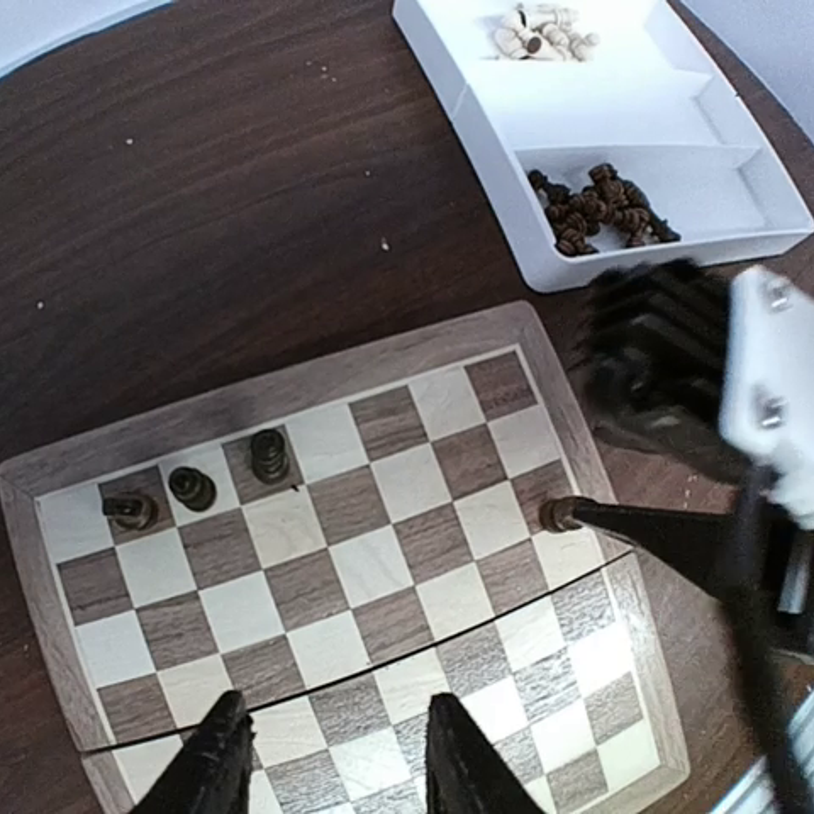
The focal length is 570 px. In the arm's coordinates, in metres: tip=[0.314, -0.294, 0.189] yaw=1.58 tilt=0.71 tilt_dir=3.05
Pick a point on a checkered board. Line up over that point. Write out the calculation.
Checkered board: pixel (546, 677)
Going straight down, the gripper lands at: (312, 638)
Offset right in the picture ≈ 0.112 m
Offset up in the picture ≈ -0.024 m
Picture right, in the arm's axes = (cos(yaw), sin(yaw)) = (cos(1.58), sin(1.58)) = (-0.009, 1.000)
Picture up, in the arm's axes = (-sin(yaw), cos(yaw)) = (-1.000, -0.009)
Move = offset right × picture right + offset up × picture up = 0.112 × (-0.009, 1.000) + (-0.024) × (-1.000, -0.009) = (0.023, 0.112) m
Goal = tip + move = (0.314, -0.294) + (0.023, 0.112) = (0.337, -0.182) m
Distance to move = √(0.023² + 0.112²) = 0.114 m
Lined up before moving (within 0.02 m)? 0.114 ≥ 0.02, so no
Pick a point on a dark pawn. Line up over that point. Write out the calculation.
Dark pawn: pixel (268, 445)
Going straight down, the gripper lands at: (312, 638)
Offset right in the picture ≈ -0.020 m
Offset up in the picture ≈ 0.082 m
Picture right, in the arm's axes = (cos(yaw), sin(yaw)) = (cos(1.58), sin(1.58)) = (-0.009, 1.000)
Picture up, in the arm's axes = (-sin(yaw), cos(yaw)) = (-1.000, -0.009)
Move = offset right × picture right + offset up × picture up = -0.020 × (-0.009, 1.000) + 0.082 × (-1.000, -0.009) = (-0.082, -0.021) m
Goal = tip + move = (0.314, -0.294) + (-0.082, -0.021) = (0.232, -0.315) m
Distance to move = √((-0.082)² + (-0.021)²) = 0.085 m
Lined up before moving (within 0.02 m)? 0.085 ≥ 0.02, so no
